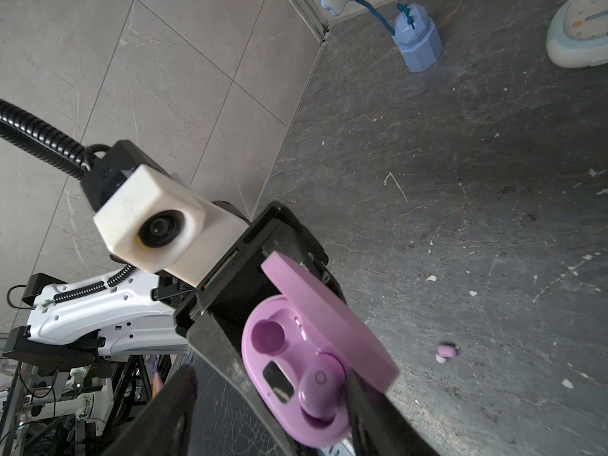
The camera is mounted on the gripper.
To grab the pink earbud at pixel x=322, y=379, do I steer left or right?
Answer: Pretty sure it's right.
To grab the pink charging case at pixel x=307, y=339, do I steer left or right?
Answer: Pretty sure it's right.
For alignment with the pink earbud at pixel x=322, y=379, how much vertical motion in the tool frame does the gripper need? Measure in millimeters. No need to be exact.
Answer: Offset is 3 millimeters down.
How far is the pink charging case at pixel x=307, y=339 from where the picture was taken? Measure in millimeters. No need to be exact.
Answer: About 111 millimeters.
